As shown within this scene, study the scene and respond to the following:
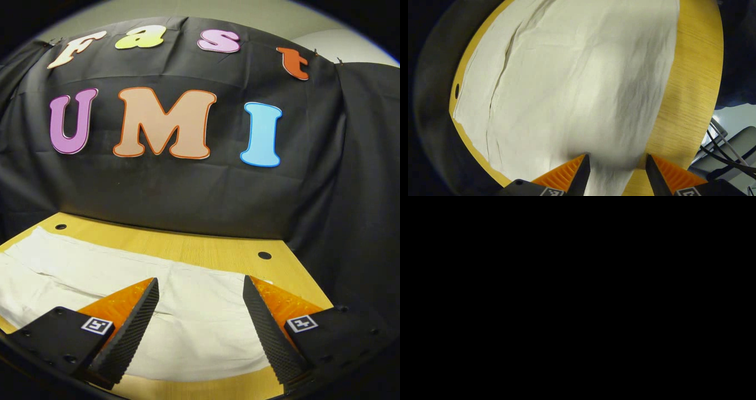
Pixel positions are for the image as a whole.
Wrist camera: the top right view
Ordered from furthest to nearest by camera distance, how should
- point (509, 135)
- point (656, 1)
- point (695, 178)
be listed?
point (509, 135)
point (656, 1)
point (695, 178)

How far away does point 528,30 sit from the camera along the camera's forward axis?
0.183 m

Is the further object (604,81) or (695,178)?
(604,81)

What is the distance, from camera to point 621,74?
135mm

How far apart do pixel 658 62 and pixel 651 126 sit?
7.7 cm

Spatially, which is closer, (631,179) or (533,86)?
(631,179)

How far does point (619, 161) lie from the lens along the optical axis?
0.131m

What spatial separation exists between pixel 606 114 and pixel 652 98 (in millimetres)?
51

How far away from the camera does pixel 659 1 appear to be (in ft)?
0.412

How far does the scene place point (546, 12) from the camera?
17.8 cm

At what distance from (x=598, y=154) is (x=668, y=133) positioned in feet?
0.260

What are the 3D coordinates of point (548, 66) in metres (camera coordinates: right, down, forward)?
(-0.044, -0.044, 0.167)

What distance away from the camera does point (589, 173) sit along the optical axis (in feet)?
0.443

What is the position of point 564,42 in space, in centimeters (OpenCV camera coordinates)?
(-2.6, -7.9, 16.2)

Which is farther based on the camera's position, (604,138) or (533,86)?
(533,86)

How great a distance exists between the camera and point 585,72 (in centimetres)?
14.9

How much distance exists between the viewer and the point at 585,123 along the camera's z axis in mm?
145

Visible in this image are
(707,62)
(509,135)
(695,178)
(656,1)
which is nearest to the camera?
(695,178)

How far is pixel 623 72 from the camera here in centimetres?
13.5

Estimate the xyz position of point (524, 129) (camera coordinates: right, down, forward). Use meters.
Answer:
(-0.081, 0.046, 0.174)

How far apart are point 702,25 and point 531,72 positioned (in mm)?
240

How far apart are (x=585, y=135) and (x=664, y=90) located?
100mm

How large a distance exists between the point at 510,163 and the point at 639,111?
0.740ft
